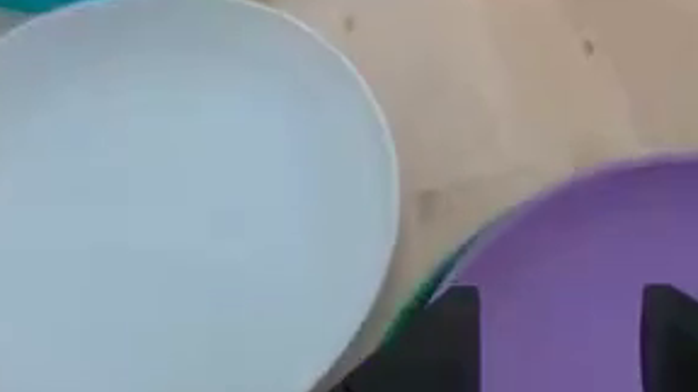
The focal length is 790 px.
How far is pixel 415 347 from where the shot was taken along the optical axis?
0.273 feet

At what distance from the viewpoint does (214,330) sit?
0.276m

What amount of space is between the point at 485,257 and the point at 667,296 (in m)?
0.126

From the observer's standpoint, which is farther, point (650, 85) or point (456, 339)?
point (650, 85)

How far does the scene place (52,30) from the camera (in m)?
0.327

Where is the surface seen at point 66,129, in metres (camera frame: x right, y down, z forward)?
(-0.104, -0.025, 0.314)

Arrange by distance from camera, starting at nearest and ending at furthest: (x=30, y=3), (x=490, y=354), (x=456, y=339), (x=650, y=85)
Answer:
1. (x=456, y=339)
2. (x=490, y=354)
3. (x=650, y=85)
4. (x=30, y=3)

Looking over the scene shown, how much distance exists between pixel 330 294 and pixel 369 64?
0.097 m

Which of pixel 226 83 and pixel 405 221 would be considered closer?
pixel 405 221

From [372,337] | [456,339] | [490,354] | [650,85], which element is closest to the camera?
[456,339]

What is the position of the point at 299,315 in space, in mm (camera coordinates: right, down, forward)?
(-16, 41, 273)

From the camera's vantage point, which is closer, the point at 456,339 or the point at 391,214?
the point at 456,339

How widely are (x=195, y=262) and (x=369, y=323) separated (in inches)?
2.59

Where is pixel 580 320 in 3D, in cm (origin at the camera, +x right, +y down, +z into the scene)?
(7.0, 3.8, 22.8)

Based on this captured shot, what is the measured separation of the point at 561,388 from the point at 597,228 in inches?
1.95

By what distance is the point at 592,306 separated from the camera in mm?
229

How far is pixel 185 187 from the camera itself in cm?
30.1

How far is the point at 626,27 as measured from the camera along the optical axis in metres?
0.309

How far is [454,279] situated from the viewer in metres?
0.217

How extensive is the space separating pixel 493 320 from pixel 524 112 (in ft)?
0.342

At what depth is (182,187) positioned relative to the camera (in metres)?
0.301

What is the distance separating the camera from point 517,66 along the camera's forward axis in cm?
30.8

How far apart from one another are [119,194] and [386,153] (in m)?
0.099
